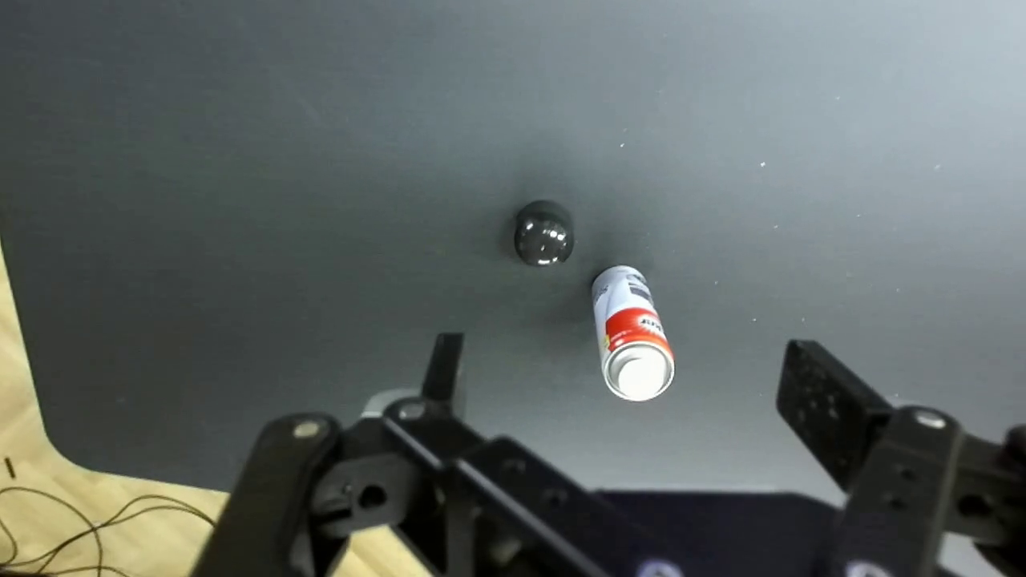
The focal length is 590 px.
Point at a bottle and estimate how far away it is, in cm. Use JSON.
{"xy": [632, 324], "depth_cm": 44.6}
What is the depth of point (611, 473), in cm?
66.0
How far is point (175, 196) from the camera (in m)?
0.544
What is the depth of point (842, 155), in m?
0.497
